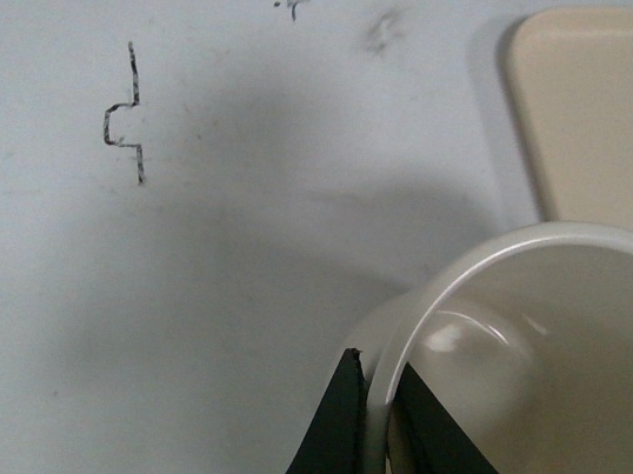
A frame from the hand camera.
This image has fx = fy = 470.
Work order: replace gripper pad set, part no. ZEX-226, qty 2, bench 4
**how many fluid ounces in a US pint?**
16 fluid ounces

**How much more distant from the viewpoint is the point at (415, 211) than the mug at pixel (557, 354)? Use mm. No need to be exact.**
56

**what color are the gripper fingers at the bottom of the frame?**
The gripper fingers are black.

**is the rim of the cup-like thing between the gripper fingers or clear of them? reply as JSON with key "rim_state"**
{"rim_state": "between the fingers"}

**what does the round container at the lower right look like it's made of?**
Smooth, glossy plastic or ceramic

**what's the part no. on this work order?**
ZEX-226

